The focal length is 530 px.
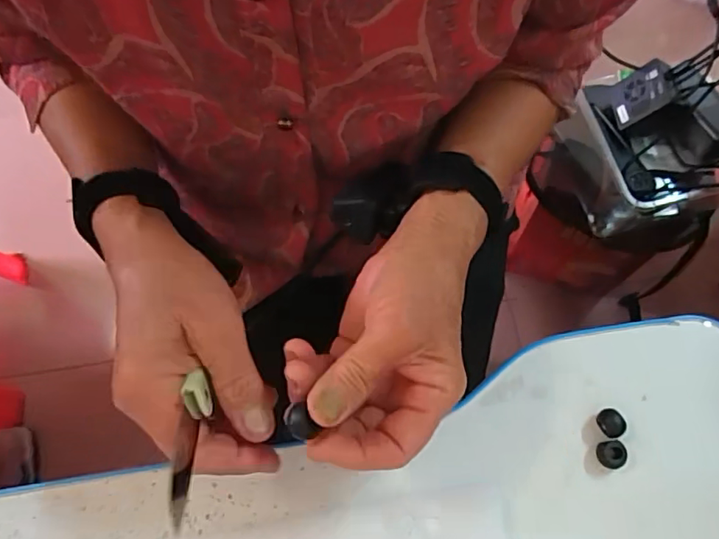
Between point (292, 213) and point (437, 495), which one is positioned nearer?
point (437, 495)

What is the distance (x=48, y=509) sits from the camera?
33.9 cm

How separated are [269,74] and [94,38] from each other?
0.293 ft

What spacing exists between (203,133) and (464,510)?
281mm

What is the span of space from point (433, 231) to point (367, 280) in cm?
4.6

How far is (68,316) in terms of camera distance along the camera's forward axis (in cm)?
115.7

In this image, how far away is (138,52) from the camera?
290 mm

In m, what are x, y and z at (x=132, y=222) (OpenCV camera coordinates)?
(-0.119, -0.025, 0.291)

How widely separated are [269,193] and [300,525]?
0.222m

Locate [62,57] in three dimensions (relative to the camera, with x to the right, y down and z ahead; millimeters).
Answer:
(-188, -135, 353)

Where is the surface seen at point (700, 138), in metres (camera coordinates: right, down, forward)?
(0.483, -0.186, 0.721)

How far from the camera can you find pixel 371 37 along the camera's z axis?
281 mm

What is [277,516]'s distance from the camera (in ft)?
1.064

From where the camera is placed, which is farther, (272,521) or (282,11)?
(272,521)

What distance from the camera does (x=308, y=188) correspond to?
38.1 centimetres

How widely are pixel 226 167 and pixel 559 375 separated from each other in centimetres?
26.3

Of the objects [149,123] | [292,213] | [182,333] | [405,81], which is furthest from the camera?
[292,213]

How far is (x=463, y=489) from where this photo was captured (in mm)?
321

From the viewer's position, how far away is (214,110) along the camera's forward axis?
31.9 cm

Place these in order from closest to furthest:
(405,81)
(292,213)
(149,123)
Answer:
(405,81) < (149,123) < (292,213)

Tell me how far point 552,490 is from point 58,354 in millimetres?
1067

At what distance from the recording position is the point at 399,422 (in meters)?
0.265
